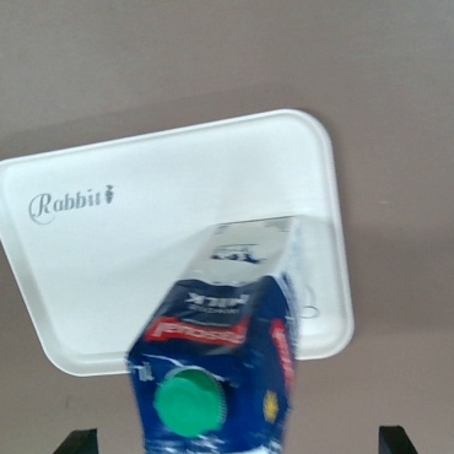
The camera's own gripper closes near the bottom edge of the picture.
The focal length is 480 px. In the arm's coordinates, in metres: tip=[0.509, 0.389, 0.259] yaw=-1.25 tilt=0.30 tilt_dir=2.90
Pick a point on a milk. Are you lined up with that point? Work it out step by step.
Milk: pixel (225, 371)
Going straight down, the gripper lands at: (298, 244)
Error right in the picture ≈ -0.019 m
Error up in the picture ≈ -0.013 m
Picture right, in the arm's axes = (cos(yaw), sin(yaw)) = (cos(-1.25), sin(-1.25)) = (0.315, -0.949)
Picture up, in the arm's axes = (-sin(yaw), cos(yaw)) = (0.949, 0.315)
Move = error right × picture right + error up × picture up = -0.019 × (0.315, -0.949) + (-0.013) × (0.949, 0.315) = (-0.018, 0.014) m
New position = tip + move = (0.509, 0.389) + (-0.018, 0.014) = (0.491, 0.403) m
Length of the move = √((-0.018)² + 0.014²) = 0.023 m
Lined up (within 0.02 m)? 0.023 ≥ 0.02, so no
